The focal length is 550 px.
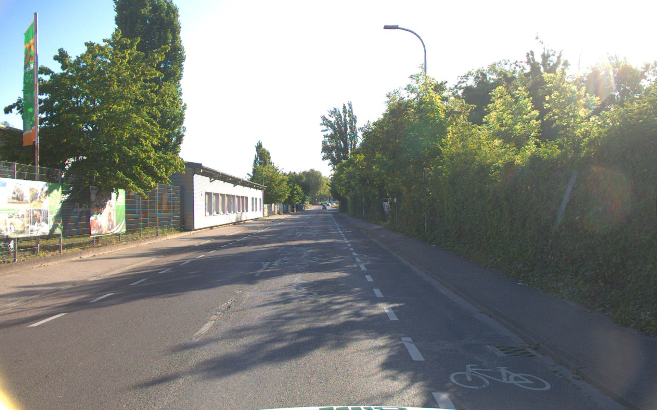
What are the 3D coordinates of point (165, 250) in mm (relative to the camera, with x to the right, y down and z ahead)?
(-6128, 1701, 20102)

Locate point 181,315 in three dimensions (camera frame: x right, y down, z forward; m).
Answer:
(-2.13, 1.52, 7.70)

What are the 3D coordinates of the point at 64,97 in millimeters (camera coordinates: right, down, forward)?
(-9188, -3380, 18877)

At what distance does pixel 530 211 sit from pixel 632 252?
356cm

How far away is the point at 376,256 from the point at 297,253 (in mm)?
2539

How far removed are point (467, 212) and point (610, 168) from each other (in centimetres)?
867

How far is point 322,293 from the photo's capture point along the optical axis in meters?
9.44

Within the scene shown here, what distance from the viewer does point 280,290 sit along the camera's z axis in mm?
9891

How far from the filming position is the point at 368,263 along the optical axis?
14315mm

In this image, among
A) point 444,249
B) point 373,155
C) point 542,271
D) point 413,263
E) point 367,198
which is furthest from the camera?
point 367,198

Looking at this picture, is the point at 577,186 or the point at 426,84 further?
the point at 426,84

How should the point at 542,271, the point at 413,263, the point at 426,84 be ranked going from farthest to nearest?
the point at 426,84
the point at 413,263
the point at 542,271

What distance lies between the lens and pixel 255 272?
40.5 ft

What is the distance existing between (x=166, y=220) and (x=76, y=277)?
1983 centimetres

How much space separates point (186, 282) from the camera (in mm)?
11057

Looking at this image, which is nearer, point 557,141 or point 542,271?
point 557,141

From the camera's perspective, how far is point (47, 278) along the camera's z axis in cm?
1240

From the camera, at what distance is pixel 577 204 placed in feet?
30.1

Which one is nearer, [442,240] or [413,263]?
[413,263]

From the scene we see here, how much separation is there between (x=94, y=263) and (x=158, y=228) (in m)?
11.9

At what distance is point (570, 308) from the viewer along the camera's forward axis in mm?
7963

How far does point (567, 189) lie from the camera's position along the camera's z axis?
941cm

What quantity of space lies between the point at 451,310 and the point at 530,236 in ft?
13.8
